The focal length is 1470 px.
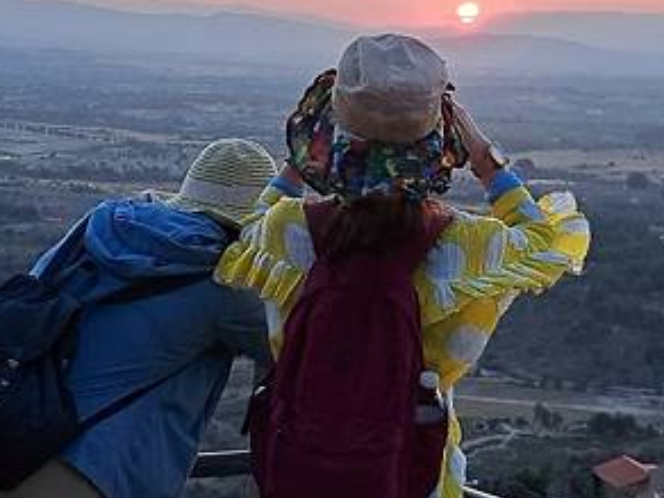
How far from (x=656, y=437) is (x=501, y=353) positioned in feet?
30.8

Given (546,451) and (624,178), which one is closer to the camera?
(546,451)

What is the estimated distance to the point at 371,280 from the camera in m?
2.01

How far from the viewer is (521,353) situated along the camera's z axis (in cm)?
3681

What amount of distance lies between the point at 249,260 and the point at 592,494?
19543 mm

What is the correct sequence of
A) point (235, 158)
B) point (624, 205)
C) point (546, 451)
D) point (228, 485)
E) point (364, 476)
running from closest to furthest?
point (364, 476), point (235, 158), point (228, 485), point (546, 451), point (624, 205)

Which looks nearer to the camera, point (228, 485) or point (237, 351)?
point (237, 351)

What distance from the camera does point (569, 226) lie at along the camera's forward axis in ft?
7.22

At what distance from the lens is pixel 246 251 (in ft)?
7.11

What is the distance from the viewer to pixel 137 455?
211 centimetres

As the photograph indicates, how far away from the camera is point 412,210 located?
204cm

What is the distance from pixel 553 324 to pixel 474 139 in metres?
37.7

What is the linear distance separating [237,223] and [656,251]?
46.1m

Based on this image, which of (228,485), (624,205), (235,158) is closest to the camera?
(235,158)

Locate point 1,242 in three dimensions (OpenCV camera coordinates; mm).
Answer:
(-9303, -191, 41528)

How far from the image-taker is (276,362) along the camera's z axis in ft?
6.84

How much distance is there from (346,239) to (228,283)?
232 millimetres

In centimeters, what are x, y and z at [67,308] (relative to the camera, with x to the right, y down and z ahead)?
(-38, 8, 210)

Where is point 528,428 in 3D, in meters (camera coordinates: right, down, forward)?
(3.74, 3.42, 28.02)

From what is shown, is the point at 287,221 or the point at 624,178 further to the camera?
the point at 624,178

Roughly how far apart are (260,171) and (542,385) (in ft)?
104

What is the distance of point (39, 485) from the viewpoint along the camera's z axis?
80.4 inches

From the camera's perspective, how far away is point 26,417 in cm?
202
